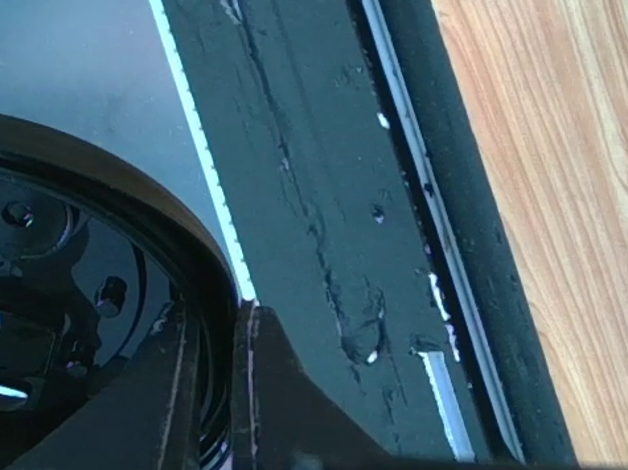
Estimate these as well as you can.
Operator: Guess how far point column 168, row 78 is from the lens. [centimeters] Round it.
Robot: roughly 47 centimeters
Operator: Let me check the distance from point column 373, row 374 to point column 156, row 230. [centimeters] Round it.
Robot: roughly 30 centimeters
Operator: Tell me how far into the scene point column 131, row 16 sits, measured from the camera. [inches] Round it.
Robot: roughly 19 inches
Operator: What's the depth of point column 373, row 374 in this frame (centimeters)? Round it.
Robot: roughly 42 centimeters
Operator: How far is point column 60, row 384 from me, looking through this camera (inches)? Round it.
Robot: roughly 6 inches
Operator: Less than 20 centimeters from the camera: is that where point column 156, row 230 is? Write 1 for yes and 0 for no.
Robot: 1
